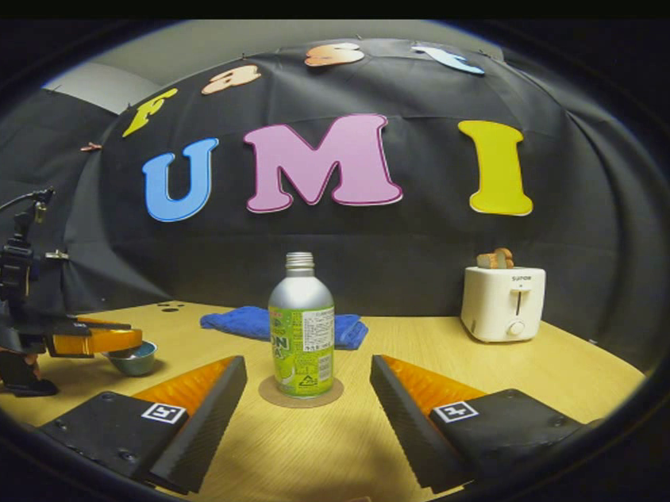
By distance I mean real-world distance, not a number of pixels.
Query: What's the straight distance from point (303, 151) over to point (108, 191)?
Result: ~78.9 centimetres
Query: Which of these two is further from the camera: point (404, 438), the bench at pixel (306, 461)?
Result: the bench at pixel (306, 461)
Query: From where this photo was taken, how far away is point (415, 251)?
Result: ~56.6 centimetres
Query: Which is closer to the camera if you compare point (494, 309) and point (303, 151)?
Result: point (494, 309)
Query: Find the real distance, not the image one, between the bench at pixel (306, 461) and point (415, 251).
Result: ~51.4 centimetres
